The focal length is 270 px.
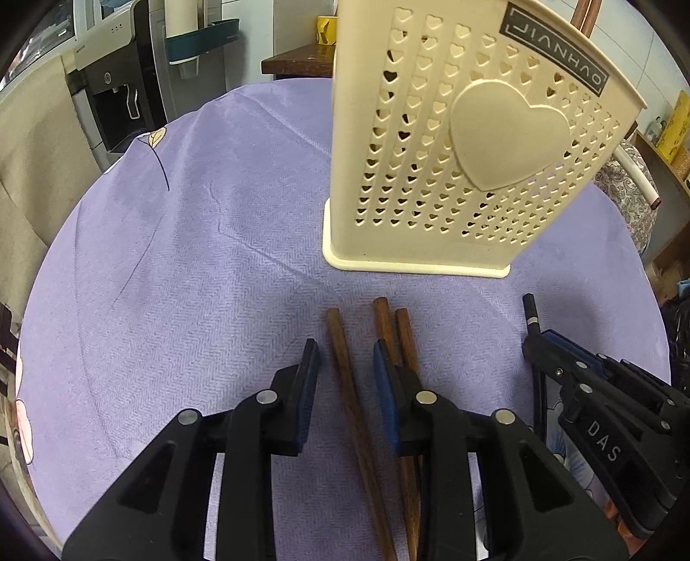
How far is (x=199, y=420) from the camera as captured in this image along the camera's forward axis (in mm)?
62

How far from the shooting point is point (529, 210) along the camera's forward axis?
0.110 meters

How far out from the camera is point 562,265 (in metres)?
0.175

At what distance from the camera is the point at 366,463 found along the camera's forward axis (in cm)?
10.1

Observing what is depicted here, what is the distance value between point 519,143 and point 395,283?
101mm

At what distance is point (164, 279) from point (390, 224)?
0.446 feet

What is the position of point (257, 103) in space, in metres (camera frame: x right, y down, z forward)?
(-0.104, -0.207, 0.251)

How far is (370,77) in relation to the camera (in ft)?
0.204

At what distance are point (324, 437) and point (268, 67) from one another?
681 millimetres

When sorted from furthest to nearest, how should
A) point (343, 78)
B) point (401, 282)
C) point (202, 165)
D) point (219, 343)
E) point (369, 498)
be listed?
point (202, 165) > point (401, 282) > point (219, 343) > point (369, 498) > point (343, 78)

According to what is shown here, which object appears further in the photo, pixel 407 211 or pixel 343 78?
pixel 407 211

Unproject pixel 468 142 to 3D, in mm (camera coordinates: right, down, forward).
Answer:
(45, -50, 80)

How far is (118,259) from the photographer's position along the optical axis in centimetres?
13.9

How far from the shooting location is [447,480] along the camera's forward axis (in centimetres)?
4.5

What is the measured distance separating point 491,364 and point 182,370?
169mm

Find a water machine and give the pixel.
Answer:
(112,83)

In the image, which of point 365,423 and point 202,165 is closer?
point 365,423

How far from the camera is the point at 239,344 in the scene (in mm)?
124
